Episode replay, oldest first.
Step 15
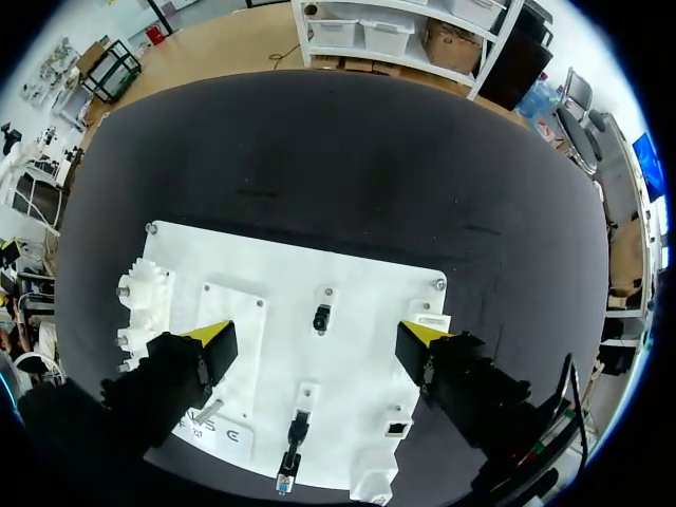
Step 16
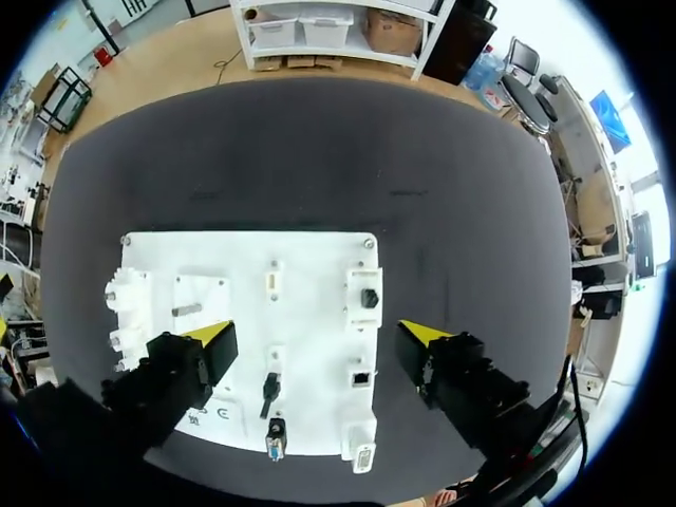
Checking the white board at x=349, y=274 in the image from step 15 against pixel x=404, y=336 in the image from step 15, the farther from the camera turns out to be the white board at x=349, y=274 in the image from step 15.
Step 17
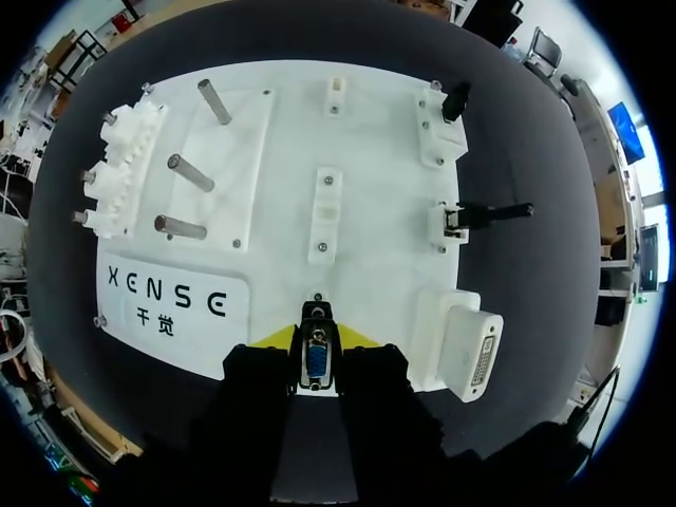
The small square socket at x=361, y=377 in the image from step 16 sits 17.0 centimeters from the camera.
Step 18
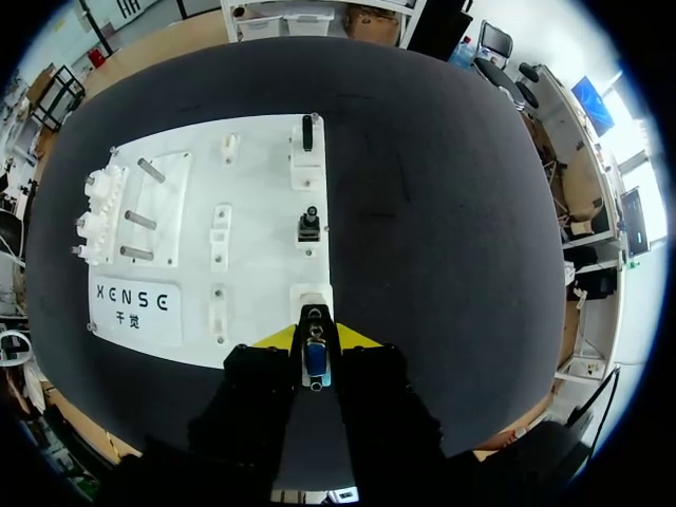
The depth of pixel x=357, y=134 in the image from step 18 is 22.3 centimeters.
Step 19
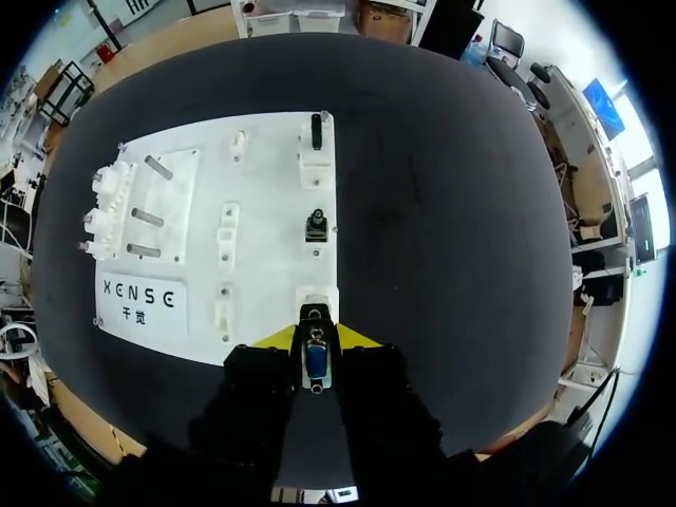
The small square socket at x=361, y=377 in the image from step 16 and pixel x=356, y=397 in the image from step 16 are 3.7 centimeters apart.
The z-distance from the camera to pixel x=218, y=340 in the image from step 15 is 8.9 centimeters.
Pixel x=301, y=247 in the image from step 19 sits 18.6 centimeters from the camera.
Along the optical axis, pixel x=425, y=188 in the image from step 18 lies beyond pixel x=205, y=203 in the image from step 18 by 3.5 centimeters.
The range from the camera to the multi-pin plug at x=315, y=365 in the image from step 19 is 9.4 centimeters.
